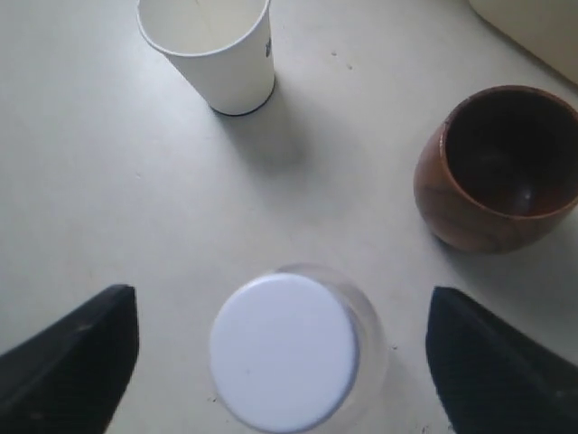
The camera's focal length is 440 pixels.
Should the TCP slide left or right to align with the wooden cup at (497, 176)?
Right
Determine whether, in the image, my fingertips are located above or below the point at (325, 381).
Above
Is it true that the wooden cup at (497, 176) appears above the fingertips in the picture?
Yes
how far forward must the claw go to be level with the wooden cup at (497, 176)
14.5 cm
